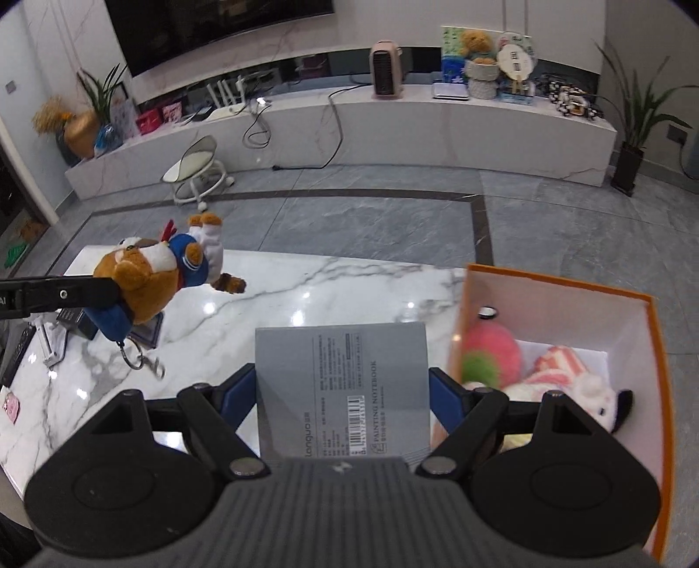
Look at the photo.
Give a pixel on the grey notebook, and its distance along the optical axis in centimeters.
Answer:
(341, 385), 12.6 cm
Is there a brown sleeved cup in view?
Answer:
no
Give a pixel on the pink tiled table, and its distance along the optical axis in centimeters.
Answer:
can't see any pink tiled table
Compare the depth of the surface at (593, 180) and the surface at (340, 60); which is closer to the camera?
Answer:
the surface at (593, 180)
Is it the surface at (595, 318) or the surface at (382, 114) that's closer to the camera?
Answer:
the surface at (595, 318)
